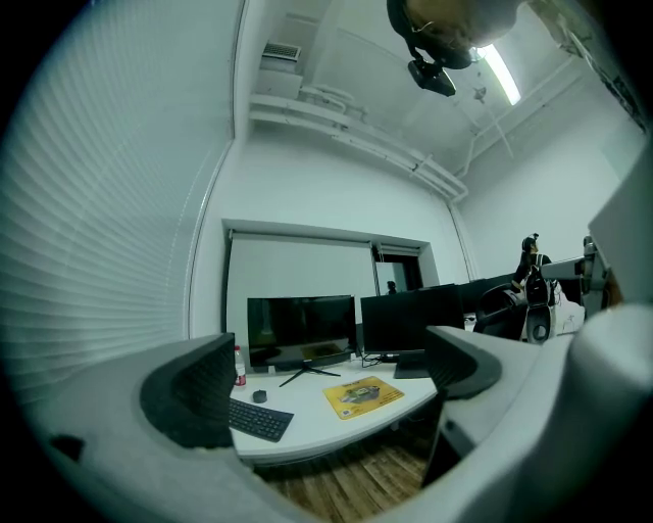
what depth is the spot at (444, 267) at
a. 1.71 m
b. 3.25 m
a
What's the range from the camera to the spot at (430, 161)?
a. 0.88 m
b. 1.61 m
b
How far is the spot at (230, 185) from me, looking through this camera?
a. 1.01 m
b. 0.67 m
a
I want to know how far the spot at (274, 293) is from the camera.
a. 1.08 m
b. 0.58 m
a
